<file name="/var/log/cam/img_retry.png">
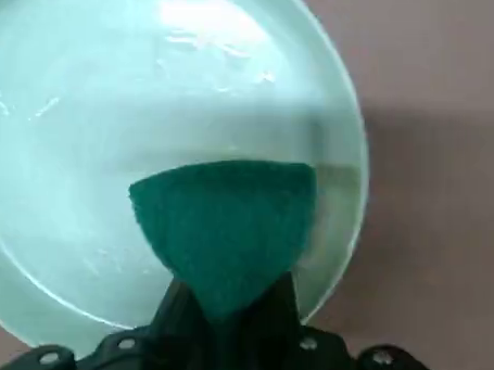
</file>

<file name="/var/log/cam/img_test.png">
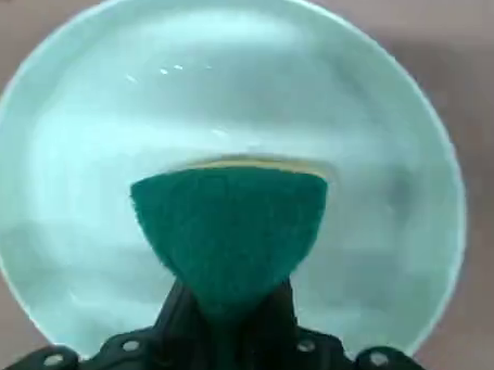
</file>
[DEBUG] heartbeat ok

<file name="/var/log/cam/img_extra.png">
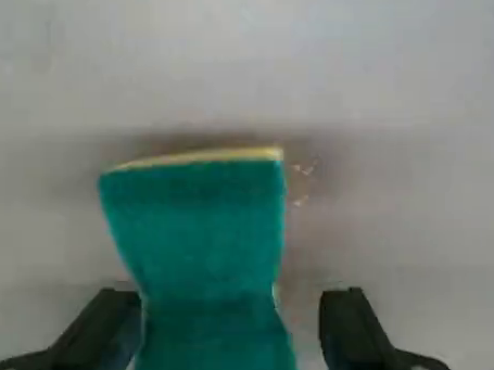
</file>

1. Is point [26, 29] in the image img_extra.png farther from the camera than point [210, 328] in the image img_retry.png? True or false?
true
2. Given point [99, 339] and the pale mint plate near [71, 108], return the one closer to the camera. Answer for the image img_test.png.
the pale mint plate near [71, 108]
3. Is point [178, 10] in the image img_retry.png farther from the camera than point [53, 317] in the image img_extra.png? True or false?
false
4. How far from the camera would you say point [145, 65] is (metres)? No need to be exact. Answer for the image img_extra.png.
0.17 meters
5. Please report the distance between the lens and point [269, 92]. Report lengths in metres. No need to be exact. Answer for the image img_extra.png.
0.17 meters
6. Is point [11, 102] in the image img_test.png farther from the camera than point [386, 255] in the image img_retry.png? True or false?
false
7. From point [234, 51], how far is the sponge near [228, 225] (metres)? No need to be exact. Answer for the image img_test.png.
0.06 meters
